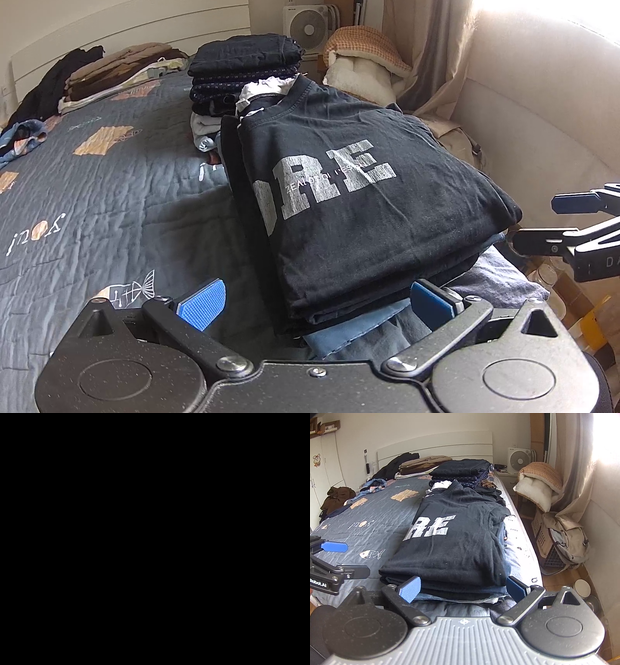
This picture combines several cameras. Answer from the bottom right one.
The backpack seen at <567, 541> is how far from point <450, 440>?
191.1 cm.
Please report the distance between the lens and the backpack seen at <567, 541>.
89.6 cm.
What's the camera's distance to point <382, 472>?
142.1 cm.
What is the distance between the camera and point <525, 481>?
117.3 cm.
Could you figure out which of point <555, 637> and point <450, 440> is farther away?
Point <450, 440>.
What's the depth of point <353, 624> in this frame?
4.5 cm.
distance from camera to point <538, 573>?
44.1 cm.
Compute the depth of point <556, 523> in camera coordinates.
101.5 cm.
